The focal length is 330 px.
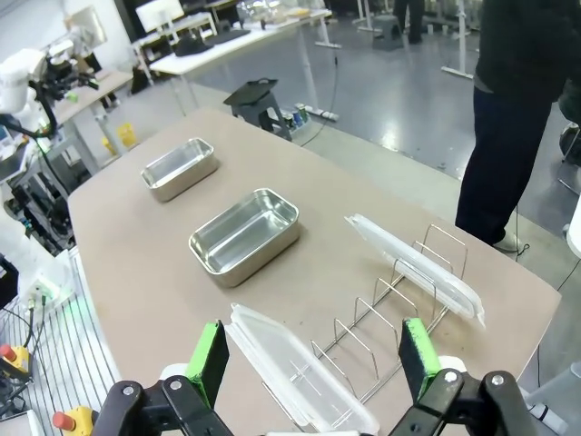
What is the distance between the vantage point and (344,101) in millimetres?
2797

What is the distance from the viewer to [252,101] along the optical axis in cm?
205.1

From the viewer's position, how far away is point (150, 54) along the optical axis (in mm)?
4153

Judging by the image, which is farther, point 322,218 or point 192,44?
point 192,44

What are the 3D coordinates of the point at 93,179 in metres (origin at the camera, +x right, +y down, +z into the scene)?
(-0.661, -0.157, 0.959)

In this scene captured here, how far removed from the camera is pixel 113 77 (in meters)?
2.07

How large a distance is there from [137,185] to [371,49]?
382.2 centimetres

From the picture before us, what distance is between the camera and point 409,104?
2550mm

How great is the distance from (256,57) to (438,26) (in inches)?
104.87

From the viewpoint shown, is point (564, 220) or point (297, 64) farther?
point (297, 64)

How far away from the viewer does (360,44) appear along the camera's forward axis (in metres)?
3.88

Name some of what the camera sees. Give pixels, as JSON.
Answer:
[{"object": "lid", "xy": [300, 372]}, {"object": "wire rack", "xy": [381, 331]}]

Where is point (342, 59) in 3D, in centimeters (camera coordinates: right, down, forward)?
(62.0, -200.2, 357.1)

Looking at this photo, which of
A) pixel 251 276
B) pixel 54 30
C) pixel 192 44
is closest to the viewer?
pixel 251 276

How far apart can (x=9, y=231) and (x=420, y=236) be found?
99.0 centimetres

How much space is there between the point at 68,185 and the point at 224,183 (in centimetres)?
211.9

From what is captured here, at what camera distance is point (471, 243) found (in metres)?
0.50

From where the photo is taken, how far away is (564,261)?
1.26 m
